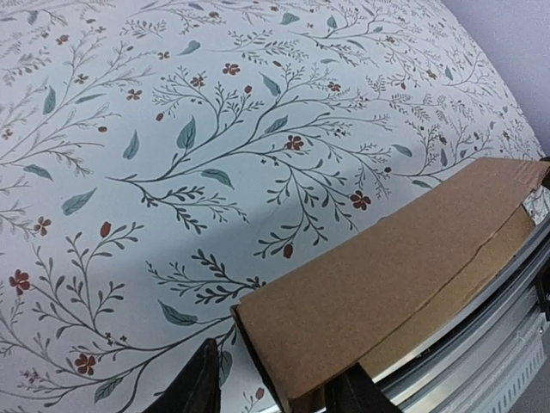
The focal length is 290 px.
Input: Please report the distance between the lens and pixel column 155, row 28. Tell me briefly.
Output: From where the picture was taken, pixel column 155, row 28 is about 25.7 cm away.
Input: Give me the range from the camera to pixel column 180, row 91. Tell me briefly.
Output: The camera is separated from pixel column 180, row 91 by 23.6 cm.
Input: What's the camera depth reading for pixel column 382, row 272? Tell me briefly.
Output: Seen from the camera, pixel column 382, row 272 lies at a depth of 10.3 cm.
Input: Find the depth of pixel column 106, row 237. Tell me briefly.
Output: Pixel column 106, row 237 lies at roughly 18.2 cm from the camera.
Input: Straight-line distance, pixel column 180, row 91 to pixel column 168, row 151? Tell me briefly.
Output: The 3D distance between pixel column 180, row 91 and pixel column 168, row 151 comes to 6.2 cm.
